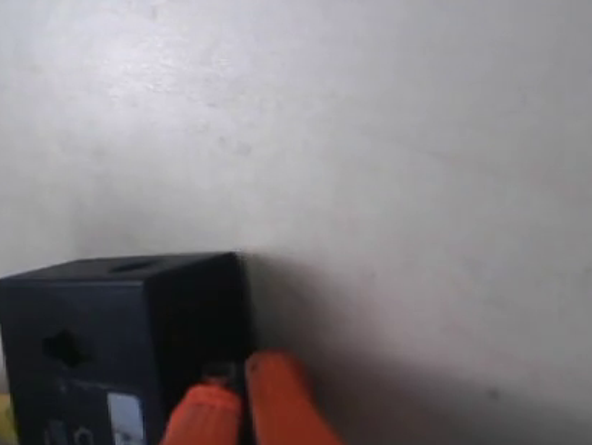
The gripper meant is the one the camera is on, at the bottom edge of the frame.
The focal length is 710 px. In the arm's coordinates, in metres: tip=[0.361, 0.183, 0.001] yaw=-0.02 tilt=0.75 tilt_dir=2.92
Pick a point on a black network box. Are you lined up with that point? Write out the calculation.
Black network box: pixel (107, 340)
Spot straight below the gripper: (288, 402)
Error right in the image ≈ -0.014 m
Error up in the image ≈ 0.016 m
Image right, in the arm's axes = (cos(yaw), sin(yaw)) = (cos(-0.02), sin(-0.02)) = (1.000, -0.020)
Image up, in the arm's axes = (-sin(yaw), cos(yaw)) = (0.020, 1.000)
Move = error right × image right + error up × image up = -0.014 × (1.000, -0.020) + 0.016 × (0.020, 1.000) = (-0.014, 0.016) m
Goal = tip + move = (0.361, 0.183) + (-0.014, 0.016) = (0.347, 0.199) m
Distance to move = √((-0.014)² + 0.016²) = 0.021 m
Lined up (within 0.02 m)? 0.021 ≥ 0.02, so no
